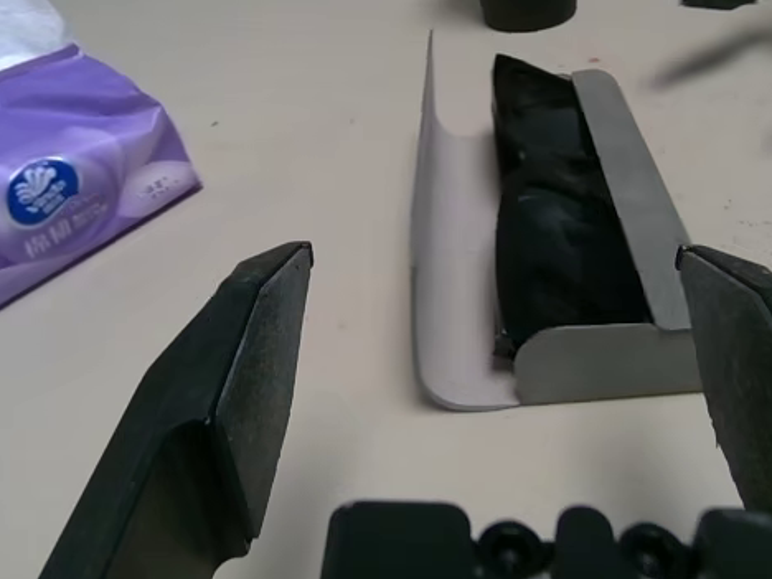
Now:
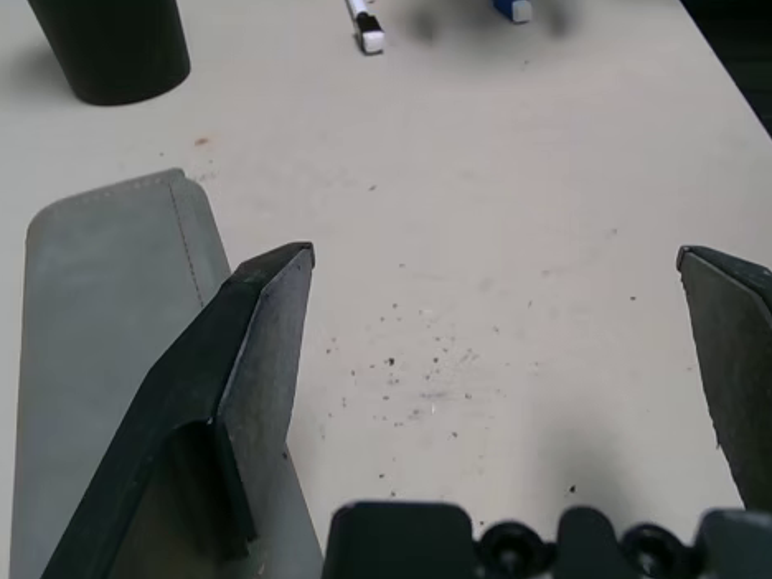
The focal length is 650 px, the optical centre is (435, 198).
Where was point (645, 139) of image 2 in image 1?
out of view
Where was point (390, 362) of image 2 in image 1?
out of view
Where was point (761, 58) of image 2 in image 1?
out of view
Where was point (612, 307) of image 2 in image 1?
out of view
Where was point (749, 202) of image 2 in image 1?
out of view
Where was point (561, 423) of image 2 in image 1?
out of view
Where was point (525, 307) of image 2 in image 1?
out of view
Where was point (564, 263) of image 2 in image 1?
out of view
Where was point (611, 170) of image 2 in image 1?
out of view
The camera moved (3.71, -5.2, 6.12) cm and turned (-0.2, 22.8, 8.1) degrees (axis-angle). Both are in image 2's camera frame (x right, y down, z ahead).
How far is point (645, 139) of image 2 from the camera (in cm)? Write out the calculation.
In image 1: out of view, so can't triangulate
Depth ~ 27.2 cm
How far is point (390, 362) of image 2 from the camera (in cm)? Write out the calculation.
In image 1: out of view, so can't triangulate
Depth ~ 18.8 cm
